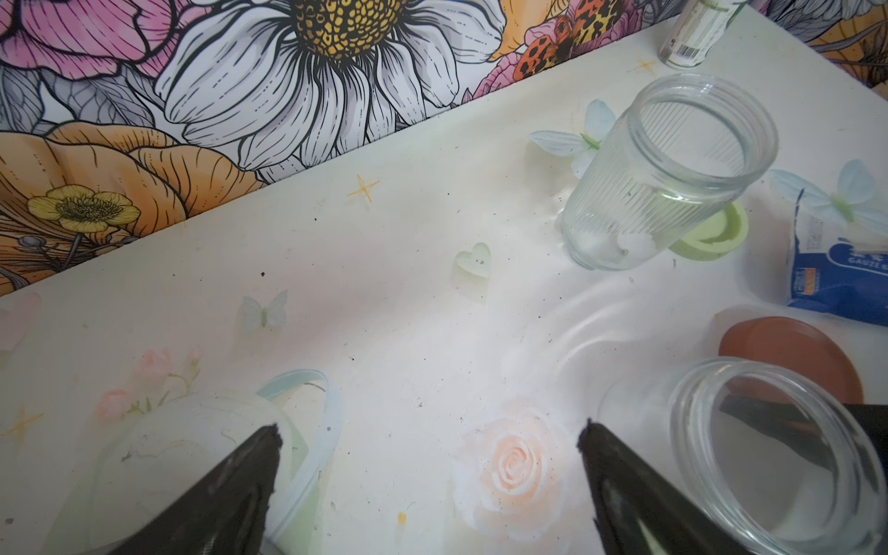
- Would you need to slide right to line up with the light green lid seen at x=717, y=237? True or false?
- True.
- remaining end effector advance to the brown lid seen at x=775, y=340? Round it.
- 13 centimeters or so.
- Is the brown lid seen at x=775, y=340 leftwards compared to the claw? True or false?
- False.
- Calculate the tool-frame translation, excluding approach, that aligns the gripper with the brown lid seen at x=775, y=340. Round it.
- Move the gripper 27 centimeters to the right and 7 centimeters down.
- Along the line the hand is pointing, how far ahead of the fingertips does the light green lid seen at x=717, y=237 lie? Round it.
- 21 centimeters in the pointing direction.
